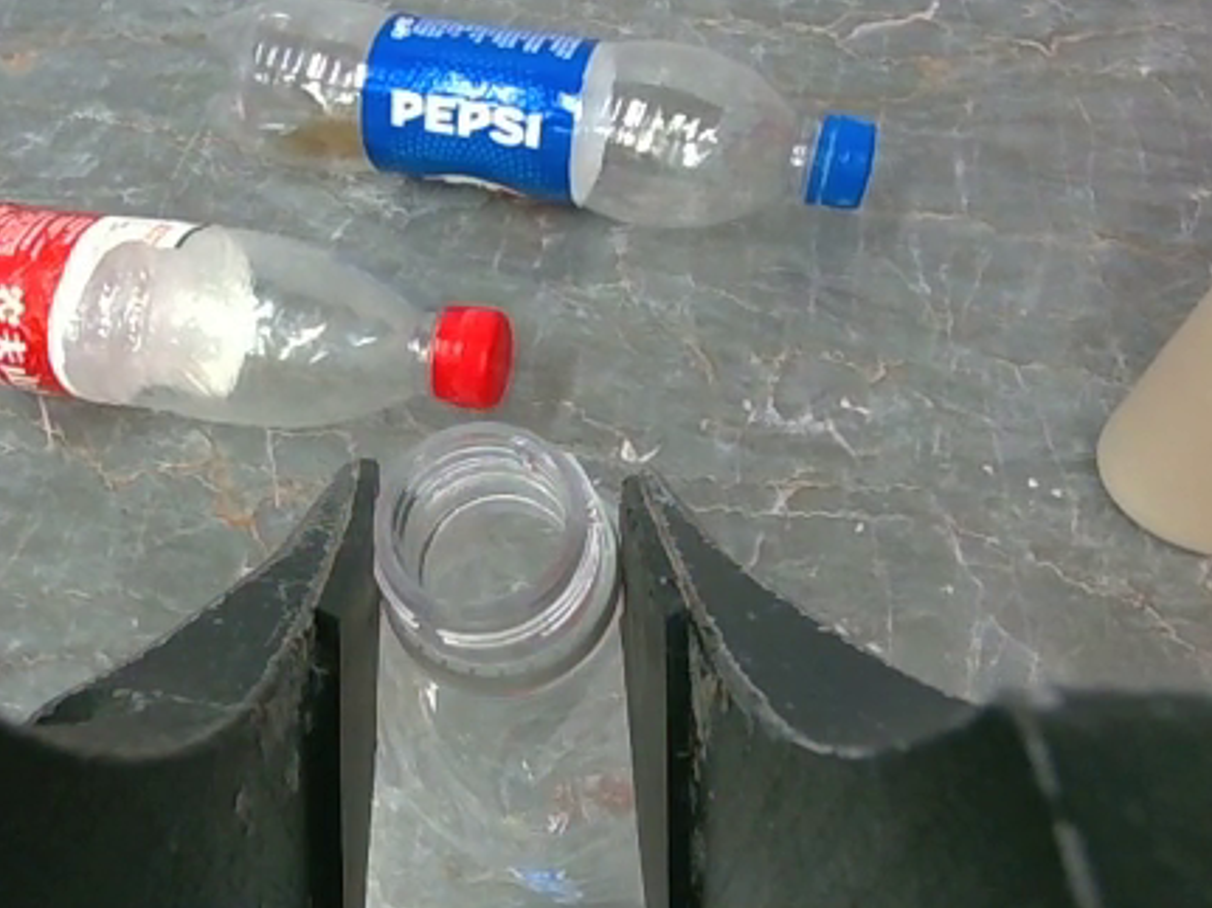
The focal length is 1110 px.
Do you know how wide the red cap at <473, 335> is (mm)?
24 millimeters or so.
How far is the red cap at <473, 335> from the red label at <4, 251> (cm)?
Close to 15.4 centimeters.
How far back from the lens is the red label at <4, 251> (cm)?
It's roughly 35.0 centimeters from the lens.
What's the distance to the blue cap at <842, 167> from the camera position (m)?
The camera is 0.353 meters from the blue cap at <842, 167>.
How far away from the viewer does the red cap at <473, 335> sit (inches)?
Looks like 13.1 inches.
